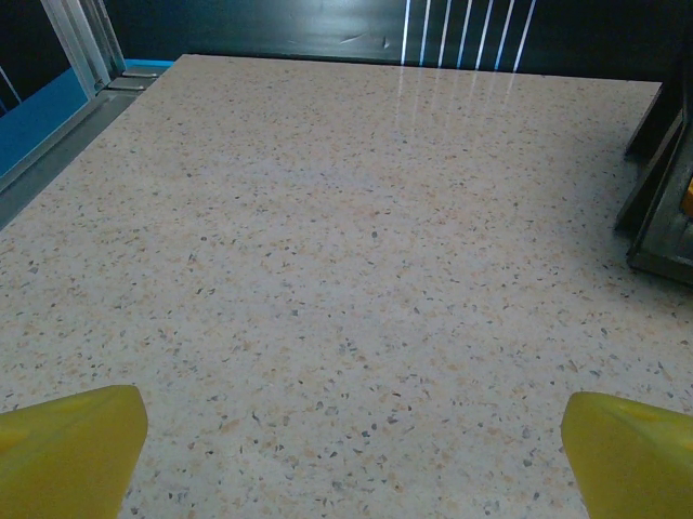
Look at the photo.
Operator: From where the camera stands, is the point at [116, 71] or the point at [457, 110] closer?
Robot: The point at [457, 110] is closer.
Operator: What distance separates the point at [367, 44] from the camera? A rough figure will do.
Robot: It's about 16 in away.
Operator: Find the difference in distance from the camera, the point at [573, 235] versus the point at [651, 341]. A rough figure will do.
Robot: Roughly 2 in.
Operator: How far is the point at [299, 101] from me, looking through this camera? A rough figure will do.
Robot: I'd estimate 14 in.
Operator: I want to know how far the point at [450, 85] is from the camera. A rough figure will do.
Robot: The point at [450, 85] sits about 15 in away.
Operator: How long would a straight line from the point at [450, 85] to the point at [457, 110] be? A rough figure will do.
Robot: 2 in or so.
